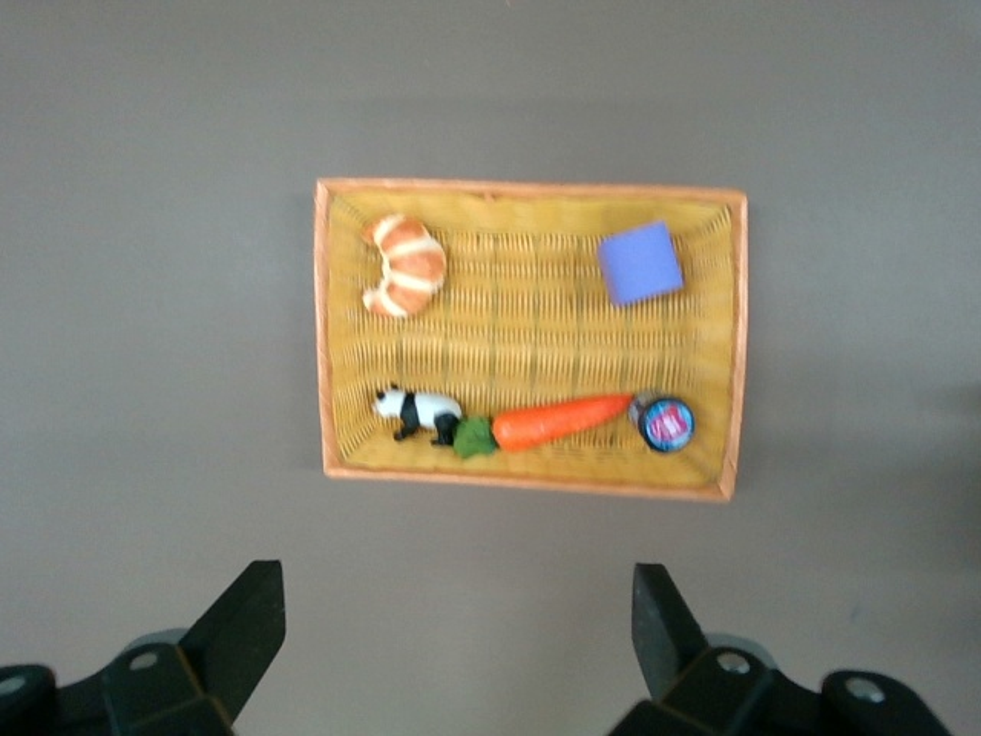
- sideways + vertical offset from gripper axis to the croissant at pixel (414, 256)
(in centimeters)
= 6.5 to the left; 13.7 up
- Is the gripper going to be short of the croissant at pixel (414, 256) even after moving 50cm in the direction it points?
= no
